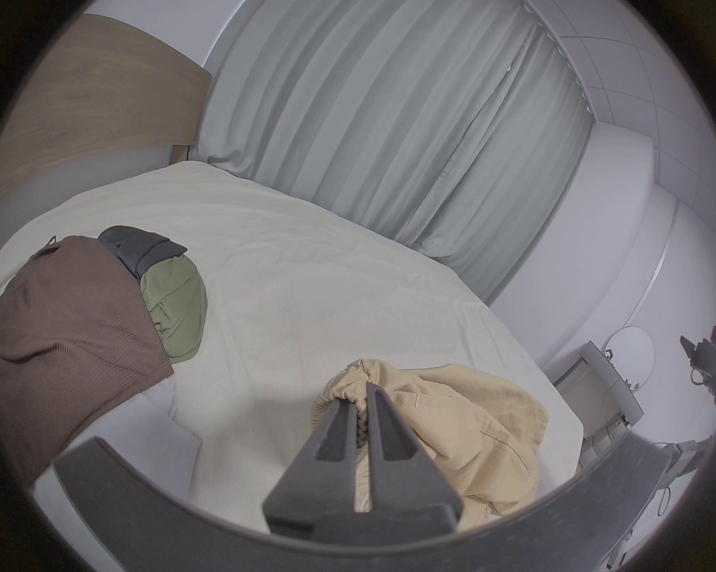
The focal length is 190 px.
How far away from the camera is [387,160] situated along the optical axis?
0.97 metres

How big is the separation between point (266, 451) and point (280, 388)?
0.242ft

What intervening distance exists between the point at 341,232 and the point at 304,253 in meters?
0.36

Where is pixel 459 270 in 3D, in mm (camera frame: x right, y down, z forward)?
(882, -137, 1560)

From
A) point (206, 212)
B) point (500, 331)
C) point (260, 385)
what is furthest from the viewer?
point (500, 331)

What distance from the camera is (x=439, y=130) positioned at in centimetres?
90.5

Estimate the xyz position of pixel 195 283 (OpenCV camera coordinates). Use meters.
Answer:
(-0.220, -0.004, 0.212)

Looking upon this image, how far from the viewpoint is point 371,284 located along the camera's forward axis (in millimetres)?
534

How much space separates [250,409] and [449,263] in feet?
5.30

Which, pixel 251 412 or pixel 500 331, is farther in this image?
pixel 500 331

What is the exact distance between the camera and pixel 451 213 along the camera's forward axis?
123.1 centimetres

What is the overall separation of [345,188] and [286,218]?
1.756 ft

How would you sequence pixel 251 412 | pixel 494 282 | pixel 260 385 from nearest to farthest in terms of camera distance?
1. pixel 251 412
2. pixel 260 385
3. pixel 494 282

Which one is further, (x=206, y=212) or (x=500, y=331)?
(x=500, y=331)

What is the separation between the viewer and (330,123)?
2.611 feet

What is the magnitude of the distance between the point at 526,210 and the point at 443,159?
975mm

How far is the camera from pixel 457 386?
213 millimetres

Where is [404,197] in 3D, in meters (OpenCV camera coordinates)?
(0.295, -0.573, 1.157)

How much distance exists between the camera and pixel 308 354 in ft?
0.85

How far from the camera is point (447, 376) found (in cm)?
21.2

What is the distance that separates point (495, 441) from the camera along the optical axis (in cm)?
17.0

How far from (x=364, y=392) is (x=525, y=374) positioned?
0.85 m

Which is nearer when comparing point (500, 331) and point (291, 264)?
point (291, 264)
